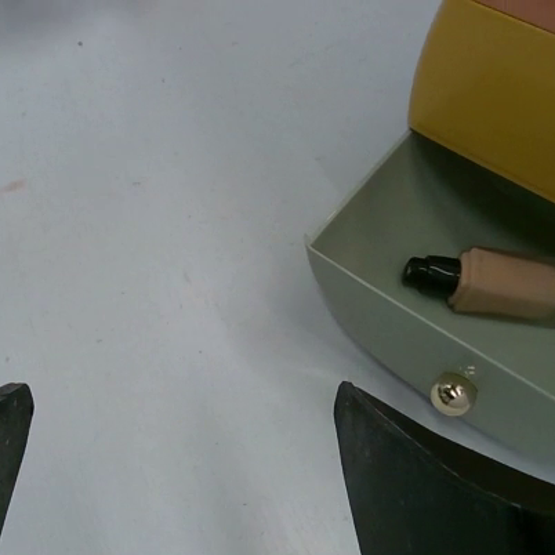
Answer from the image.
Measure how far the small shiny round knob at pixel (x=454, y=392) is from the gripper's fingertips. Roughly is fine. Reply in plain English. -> 19 centimetres.
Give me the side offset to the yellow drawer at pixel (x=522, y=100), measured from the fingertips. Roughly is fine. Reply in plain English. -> Roughly 16 centimetres to the right for the yellow drawer at pixel (x=522, y=100).
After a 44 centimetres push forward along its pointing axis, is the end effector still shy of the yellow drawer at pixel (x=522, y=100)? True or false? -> False.
